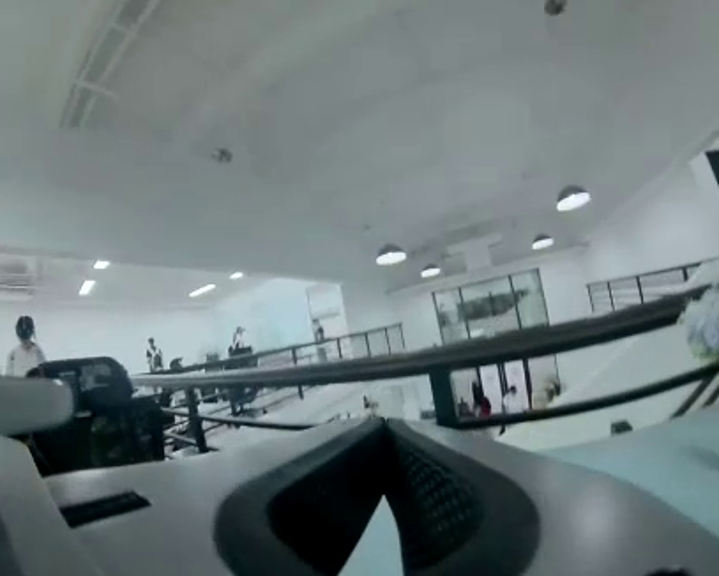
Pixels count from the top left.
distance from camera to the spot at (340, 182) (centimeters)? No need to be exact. 390 centimeters
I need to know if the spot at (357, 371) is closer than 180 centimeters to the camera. yes
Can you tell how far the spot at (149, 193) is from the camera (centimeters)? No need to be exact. 253 centimeters
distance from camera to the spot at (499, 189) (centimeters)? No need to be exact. 433 centimeters
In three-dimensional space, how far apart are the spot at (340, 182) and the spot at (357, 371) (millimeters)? 3607 millimeters
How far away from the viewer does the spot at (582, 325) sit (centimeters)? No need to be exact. 54 centimeters
